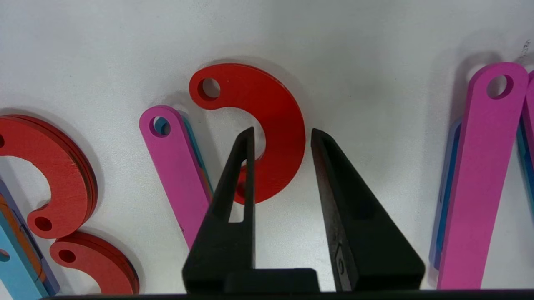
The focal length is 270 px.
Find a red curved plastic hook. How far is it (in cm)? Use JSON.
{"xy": [82, 252], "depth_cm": 15.2}
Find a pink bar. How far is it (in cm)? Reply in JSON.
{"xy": [169, 147], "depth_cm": 12.4}
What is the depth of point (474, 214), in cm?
12.5
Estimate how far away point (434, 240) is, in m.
0.145
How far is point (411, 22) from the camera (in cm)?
11.0
